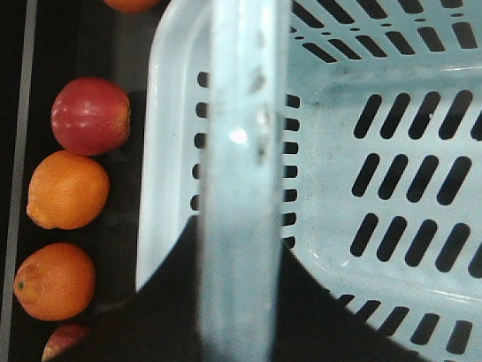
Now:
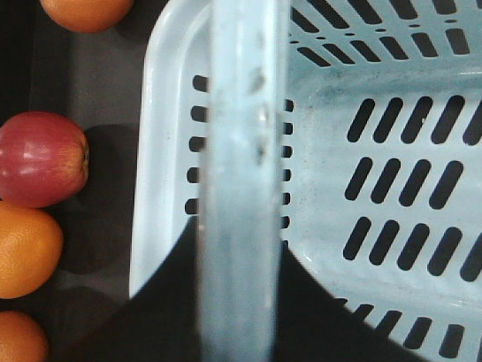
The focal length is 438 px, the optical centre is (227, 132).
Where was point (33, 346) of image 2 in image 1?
[85, 269]
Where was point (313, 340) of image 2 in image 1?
on the gripper
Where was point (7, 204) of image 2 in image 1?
[67, 153]
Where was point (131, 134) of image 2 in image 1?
hidden
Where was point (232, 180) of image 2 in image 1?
moved
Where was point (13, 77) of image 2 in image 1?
[64, 51]
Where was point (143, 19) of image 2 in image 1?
hidden
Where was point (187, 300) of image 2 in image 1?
on the gripper
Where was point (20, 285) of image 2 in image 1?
[77, 218]
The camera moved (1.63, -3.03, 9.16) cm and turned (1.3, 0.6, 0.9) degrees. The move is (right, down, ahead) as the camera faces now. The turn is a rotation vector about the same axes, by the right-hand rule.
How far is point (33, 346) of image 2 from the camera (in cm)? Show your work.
In image 1: (85, 269)
Lens distortion: small
Without the rotation = (85, 269) rotated by (-1.3, -0.6, -0.9) degrees = (81, 283)
Disparity in y = 283 - 346 = -63 px
Pixels from centre = 283 - 132 = 151 px
Depth = (focal length * move down - pixels from centre * move ahead) / disparity = (438 * (-3.03) - 151 * 9.16) / (-63) = (-1327.14 - 1383.16) / (-63) = -2710.3 / (-63) = 43.0 cm
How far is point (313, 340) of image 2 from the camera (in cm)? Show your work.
In image 1: it moves with the camera, so can't triangulate
Estimated depth ≈ 6.6 cm
